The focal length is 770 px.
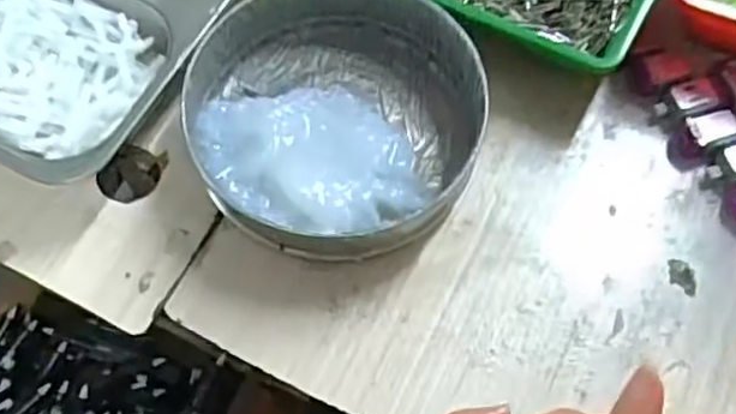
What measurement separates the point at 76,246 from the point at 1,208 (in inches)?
1.58

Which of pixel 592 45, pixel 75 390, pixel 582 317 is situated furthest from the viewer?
pixel 75 390

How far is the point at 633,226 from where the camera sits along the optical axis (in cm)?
37.4

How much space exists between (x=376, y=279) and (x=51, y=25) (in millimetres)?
212

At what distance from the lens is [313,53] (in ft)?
1.350

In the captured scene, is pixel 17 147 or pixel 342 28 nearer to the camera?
pixel 17 147

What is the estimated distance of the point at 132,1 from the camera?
1.270ft

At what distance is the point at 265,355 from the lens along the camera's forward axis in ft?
1.129

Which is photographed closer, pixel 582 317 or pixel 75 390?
pixel 582 317

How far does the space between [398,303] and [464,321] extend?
0.031m

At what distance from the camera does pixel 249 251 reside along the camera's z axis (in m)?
0.366

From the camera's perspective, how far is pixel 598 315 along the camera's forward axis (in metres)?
0.353

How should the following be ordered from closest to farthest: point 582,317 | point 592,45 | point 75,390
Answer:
point 582,317, point 592,45, point 75,390

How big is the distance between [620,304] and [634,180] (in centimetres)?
6.7

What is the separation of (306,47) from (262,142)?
70mm

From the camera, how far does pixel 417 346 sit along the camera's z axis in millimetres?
347

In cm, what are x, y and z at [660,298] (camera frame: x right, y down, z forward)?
(13.4, 4.2, 35.8)

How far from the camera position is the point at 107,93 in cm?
37.9

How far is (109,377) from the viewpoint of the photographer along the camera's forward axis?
66.6 centimetres

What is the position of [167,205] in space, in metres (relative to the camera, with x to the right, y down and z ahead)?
(-0.099, -0.001, 0.375)

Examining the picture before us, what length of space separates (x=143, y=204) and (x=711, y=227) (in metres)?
0.275

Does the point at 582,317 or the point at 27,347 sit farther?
the point at 27,347

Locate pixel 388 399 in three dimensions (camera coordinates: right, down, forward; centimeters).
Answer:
(0.9, 8.4, 33.6)
